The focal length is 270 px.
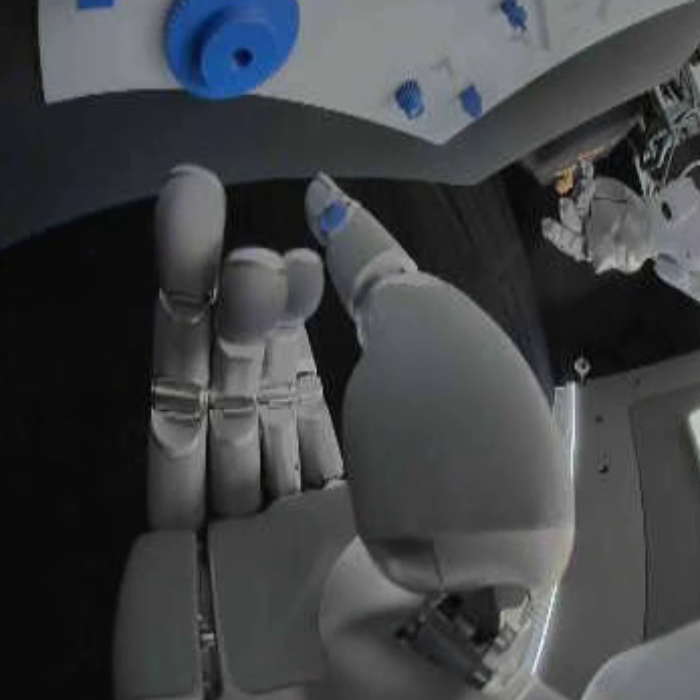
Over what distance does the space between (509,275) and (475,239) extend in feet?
1.900

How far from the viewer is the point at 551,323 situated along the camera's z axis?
2344 mm

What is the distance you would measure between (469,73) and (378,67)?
0.325 ft

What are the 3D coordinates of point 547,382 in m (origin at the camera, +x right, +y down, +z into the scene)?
(1.816, 0.260, 2.118)

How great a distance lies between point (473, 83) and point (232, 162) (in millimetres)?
230

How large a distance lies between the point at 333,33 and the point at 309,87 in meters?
0.041

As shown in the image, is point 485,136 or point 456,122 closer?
point 456,122

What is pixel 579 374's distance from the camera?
7.236 feet

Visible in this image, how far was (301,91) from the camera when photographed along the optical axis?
5.78 inches

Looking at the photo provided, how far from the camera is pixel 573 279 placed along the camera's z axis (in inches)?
80.59

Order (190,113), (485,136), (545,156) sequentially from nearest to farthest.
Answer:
(190,113) → (485,136) → (545,156)

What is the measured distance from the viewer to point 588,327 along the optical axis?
2.041 m

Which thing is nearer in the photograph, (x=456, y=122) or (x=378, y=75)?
(x=378, y=75)

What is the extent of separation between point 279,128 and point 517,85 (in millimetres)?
262

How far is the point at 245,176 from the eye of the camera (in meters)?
0.219

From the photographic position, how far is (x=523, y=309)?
6.083 feet

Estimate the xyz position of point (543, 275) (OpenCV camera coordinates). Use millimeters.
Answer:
(1925, -567, 2255)

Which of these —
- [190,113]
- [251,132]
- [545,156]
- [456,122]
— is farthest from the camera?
[545,156]

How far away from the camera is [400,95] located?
0.570 ft

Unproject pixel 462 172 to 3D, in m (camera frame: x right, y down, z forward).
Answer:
(0.248, -0.306, 0.511)

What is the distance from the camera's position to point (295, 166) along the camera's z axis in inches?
9.71

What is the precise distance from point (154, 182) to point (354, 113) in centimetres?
16.6

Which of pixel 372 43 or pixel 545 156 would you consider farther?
pixel 545 156
